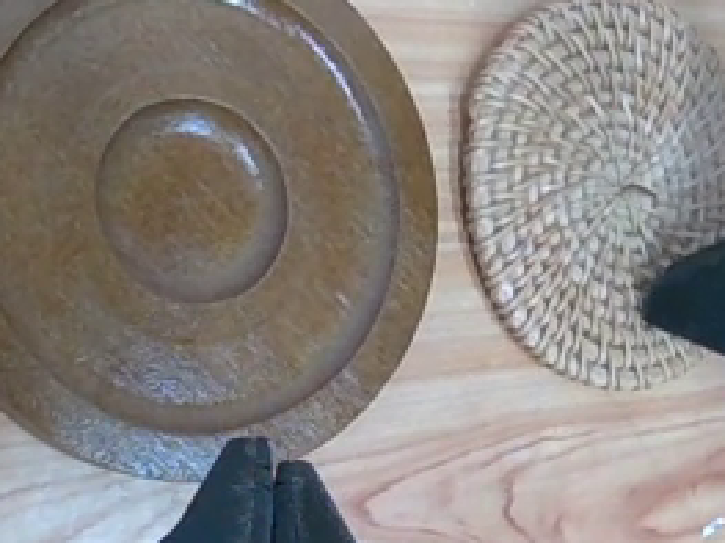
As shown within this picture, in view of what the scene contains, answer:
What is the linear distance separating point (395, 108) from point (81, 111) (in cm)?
6.9

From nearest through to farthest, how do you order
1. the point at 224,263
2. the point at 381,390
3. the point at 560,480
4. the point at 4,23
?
1. the point at 4,23
2. the point at 224,263
3. the point at 381,390
4. the point at 560,480

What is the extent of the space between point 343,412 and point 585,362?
0.07m

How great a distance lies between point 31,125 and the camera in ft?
0.64

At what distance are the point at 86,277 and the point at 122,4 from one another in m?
0.05

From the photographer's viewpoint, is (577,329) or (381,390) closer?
(381,390)

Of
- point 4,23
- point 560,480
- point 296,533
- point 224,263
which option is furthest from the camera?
point 560,480

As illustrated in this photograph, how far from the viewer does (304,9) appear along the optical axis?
0.739ft

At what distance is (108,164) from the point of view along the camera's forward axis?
204 millimetres

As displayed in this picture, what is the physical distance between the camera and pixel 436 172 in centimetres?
25.3

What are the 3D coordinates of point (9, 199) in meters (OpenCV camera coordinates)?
(-0.064, -0.013, 0.192)

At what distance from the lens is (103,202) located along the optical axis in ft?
0.66

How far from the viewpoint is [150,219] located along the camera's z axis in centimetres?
20.7

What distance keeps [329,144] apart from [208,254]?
1.43 inches

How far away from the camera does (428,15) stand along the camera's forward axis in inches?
10.06

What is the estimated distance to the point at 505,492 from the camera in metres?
0.26

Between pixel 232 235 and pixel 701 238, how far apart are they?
13.7cm

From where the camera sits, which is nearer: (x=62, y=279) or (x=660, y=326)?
(x=62, y=279)

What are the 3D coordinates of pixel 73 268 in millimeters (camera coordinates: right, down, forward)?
(-54, 0, 197)

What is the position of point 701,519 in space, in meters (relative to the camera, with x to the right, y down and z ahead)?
(0.090, 0.067, 0.291)

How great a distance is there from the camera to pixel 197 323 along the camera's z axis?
209mm

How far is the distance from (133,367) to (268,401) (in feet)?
0.10
